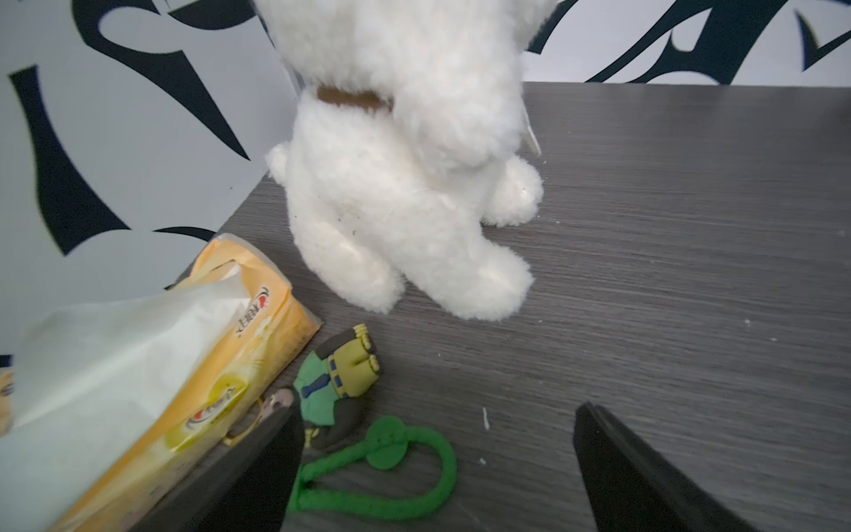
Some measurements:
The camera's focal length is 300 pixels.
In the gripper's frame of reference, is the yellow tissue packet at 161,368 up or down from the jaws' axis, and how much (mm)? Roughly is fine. 22 mm down
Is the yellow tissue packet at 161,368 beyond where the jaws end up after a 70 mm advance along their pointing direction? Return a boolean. false
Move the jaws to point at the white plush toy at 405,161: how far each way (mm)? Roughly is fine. 11 mm to the left, 65 mm up
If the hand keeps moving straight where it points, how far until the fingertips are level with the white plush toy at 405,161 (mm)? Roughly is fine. 70 mm
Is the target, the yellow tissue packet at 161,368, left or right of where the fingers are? left
